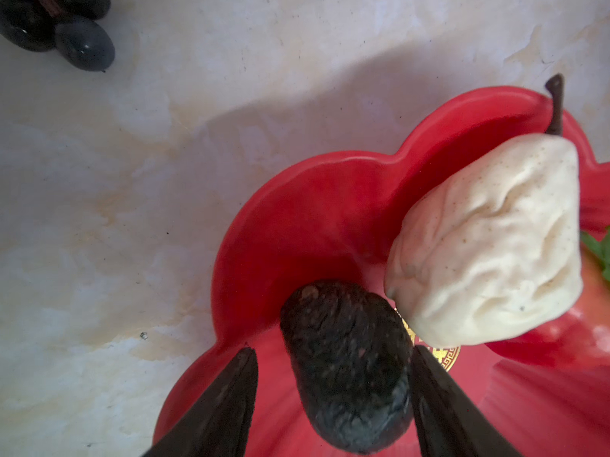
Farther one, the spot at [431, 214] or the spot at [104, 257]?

The spot at [104, 257]

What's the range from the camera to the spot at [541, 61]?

Around 0.132 m

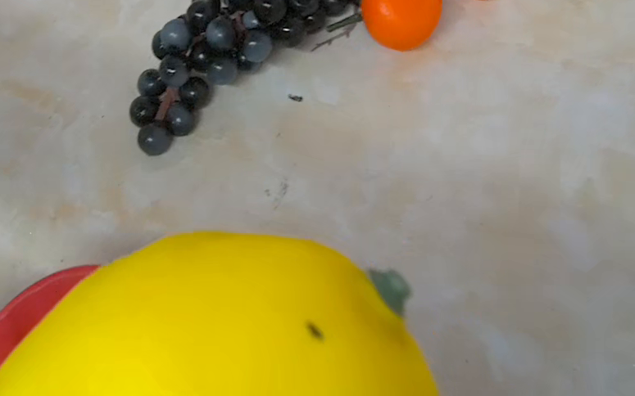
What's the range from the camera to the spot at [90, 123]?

Around 0.317 m

